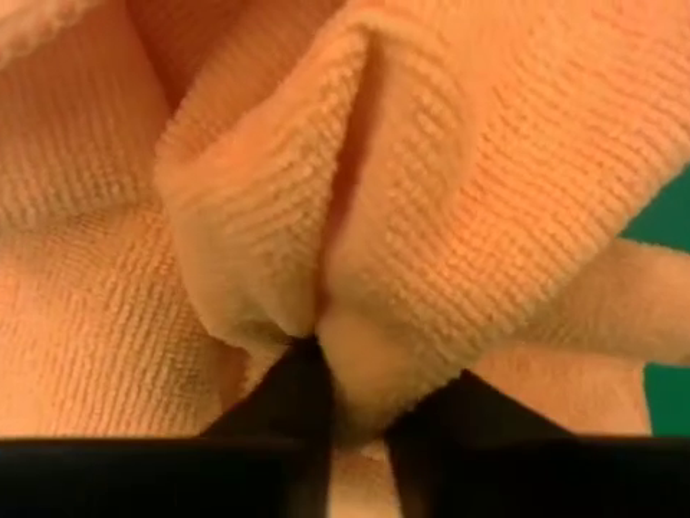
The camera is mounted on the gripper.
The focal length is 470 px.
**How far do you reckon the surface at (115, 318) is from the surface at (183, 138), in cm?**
Estimated: 3.7 cm.

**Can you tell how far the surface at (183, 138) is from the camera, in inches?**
Roughly 3.3 in.

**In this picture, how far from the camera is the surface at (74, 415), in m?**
It's about 0.089 m away.

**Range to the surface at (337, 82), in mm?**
I'd say 66 mm.

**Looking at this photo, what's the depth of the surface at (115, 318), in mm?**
I'd say 88 mm.

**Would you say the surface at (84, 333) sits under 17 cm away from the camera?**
yes

